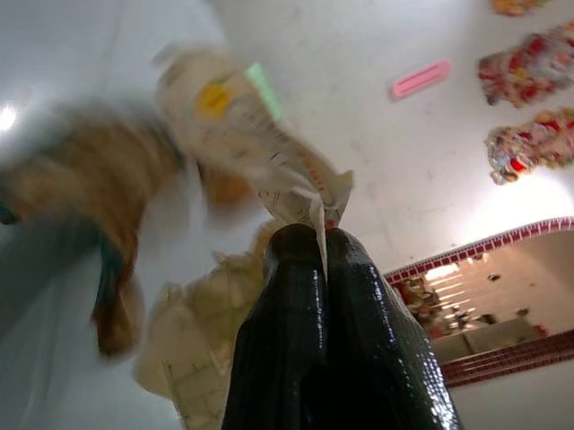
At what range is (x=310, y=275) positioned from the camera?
0.070 metres

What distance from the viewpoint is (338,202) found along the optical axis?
0.344 ft

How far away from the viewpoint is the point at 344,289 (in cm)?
6.7

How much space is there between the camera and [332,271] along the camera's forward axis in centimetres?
7.3

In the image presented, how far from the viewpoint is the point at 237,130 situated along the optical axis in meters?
0.127

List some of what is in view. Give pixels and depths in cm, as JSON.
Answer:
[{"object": "crumpled wrapper", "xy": [247, 134], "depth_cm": 12.4}]

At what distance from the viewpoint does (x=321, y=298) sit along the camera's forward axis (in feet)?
0.217

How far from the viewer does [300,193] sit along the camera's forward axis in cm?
10.3

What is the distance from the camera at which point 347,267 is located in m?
0.072
